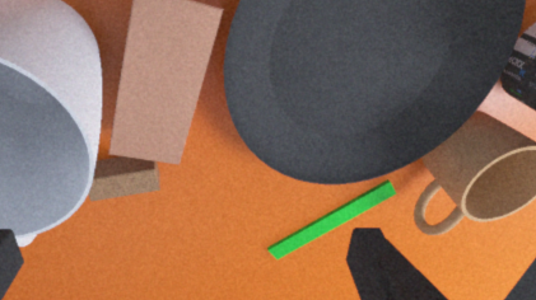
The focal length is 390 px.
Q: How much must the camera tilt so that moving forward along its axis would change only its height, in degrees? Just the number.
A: 37
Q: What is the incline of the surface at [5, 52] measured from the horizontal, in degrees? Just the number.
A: 90
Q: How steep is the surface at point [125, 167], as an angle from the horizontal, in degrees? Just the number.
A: 89
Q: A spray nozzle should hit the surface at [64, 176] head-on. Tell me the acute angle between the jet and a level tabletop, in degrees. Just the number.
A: 3
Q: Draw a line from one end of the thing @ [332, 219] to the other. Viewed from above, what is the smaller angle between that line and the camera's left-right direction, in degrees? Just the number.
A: 30
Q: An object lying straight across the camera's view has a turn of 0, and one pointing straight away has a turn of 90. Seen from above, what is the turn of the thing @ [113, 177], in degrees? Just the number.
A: 1
